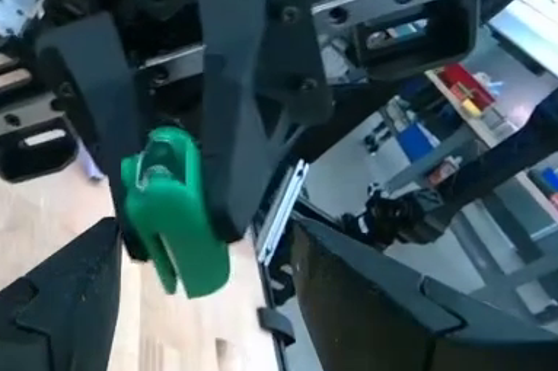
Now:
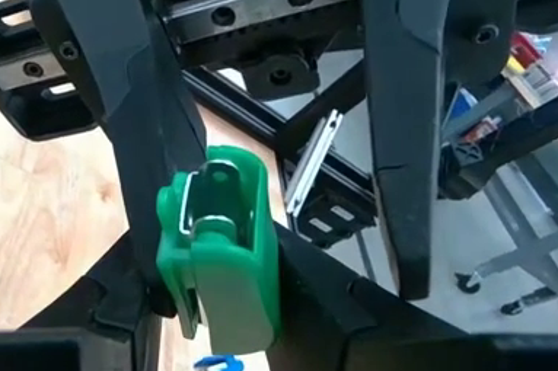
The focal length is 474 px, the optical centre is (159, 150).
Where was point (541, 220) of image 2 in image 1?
[506, 256]
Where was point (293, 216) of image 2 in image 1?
[264, 265]
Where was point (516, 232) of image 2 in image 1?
[484, 269]
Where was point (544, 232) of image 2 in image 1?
[509, 268]
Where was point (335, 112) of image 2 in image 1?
[302, 162]
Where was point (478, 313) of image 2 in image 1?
hidden
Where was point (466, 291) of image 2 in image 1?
hidden
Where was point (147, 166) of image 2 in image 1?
moved
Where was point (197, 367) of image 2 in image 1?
out of view
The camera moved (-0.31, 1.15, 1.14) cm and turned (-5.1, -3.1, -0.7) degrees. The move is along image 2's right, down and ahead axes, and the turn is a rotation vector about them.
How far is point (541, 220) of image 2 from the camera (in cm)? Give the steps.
Match in image 1: (506, 256)
Lens distortion: small
Corrected for the turn = (506, 256) rotated by (5.1, 3.1, 0.7) degrees = (540, 220)
Parallax in x = 540 - 541 = -1 px, too small to triangulate
Depth by eye ~ 316.6 cm
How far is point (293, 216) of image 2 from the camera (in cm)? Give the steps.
Match in image 1: (264, 265)
Lens distortion: small
Corrected for the turn = (264, 265) rotated by (5.1, 3.1, 0.7) degrees = (288, 224)
Parallax in y = 224 - 216 = 8 px, too small to triangulate
Depth by eye ~ 61.8 cm
